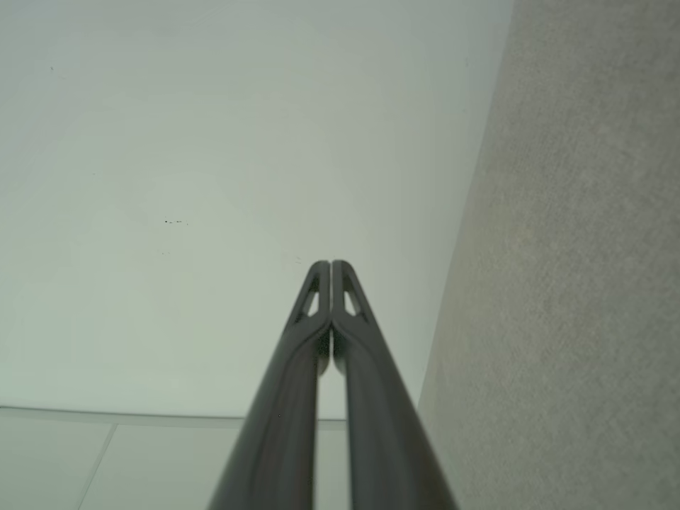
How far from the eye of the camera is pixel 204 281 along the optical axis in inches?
28.44

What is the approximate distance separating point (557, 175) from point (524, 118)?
0.196 feet

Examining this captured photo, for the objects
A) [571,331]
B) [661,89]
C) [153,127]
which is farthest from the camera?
[153,127]

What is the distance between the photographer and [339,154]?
591 millimetres

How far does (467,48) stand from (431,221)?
0.952ft

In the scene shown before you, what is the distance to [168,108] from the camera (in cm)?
54.2

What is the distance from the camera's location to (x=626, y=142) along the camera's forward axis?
0.159m

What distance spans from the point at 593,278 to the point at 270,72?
504 mm

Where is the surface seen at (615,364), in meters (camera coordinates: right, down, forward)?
(0.133, 0.053, 0.168)

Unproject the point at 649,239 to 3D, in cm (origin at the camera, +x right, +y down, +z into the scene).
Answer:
(13.3, -0.7, 14.9)

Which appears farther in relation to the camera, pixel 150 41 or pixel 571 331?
pixel 150 41

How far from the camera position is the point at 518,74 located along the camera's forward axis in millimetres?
251

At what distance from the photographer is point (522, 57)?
0.805 ft

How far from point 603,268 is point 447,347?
10.44 inches

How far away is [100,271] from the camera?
0.693m

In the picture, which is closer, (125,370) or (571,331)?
(571,331)

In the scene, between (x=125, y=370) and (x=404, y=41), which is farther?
(x=125, y=370)

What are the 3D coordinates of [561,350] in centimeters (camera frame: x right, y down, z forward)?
(12.9, 5.6, 20.4)

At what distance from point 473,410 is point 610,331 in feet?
0.646

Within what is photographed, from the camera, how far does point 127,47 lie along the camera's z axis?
0.489 meters

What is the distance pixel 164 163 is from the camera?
591mm

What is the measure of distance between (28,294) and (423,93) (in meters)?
0.891

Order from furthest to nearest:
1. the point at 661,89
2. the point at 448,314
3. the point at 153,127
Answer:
the point at 153,127
the point at 448,314
the point at 661,89
